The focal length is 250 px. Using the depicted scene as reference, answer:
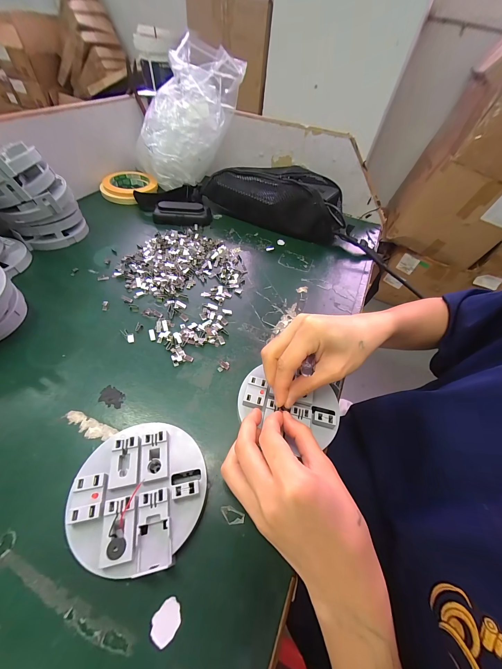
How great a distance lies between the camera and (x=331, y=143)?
47.1cm

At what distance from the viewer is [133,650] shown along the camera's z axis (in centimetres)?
15.5

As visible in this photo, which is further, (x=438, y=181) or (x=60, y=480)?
(x=438, y=181)

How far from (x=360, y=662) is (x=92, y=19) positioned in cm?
247.3

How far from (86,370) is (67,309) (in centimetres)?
10.9

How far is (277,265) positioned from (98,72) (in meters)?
2.01

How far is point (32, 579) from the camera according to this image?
0.17m

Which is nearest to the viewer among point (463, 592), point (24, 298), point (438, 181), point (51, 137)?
point (463, 592)

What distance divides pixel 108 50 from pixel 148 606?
2413 mm

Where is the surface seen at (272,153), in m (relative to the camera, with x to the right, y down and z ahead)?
(0.046, -0.386, 0.523)

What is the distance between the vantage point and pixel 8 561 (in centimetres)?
17.5

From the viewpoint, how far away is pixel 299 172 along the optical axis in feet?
1.49

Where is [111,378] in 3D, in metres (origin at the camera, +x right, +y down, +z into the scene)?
(-0.152, 0.048, 0.269)

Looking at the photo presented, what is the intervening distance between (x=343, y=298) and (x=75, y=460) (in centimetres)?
38.0

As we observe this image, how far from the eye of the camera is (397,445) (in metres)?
0.26

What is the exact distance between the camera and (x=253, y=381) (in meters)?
0.26

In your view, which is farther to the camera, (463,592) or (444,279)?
(444,279)

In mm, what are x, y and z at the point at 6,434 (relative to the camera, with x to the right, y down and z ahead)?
(-225, 92, 226)

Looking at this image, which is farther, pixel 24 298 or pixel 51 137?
pixel 51 137

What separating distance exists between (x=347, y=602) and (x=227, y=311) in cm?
28.8

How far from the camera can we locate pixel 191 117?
1.450ft

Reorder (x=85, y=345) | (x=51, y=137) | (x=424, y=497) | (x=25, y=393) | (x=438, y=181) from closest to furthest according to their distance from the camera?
1. (x=424, y=497)
2. (x=25, y=393)
3. (x=85, y=345)
4. (x=51, y=137)
5. (x=438, y=181)

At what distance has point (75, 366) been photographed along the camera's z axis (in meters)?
0.27
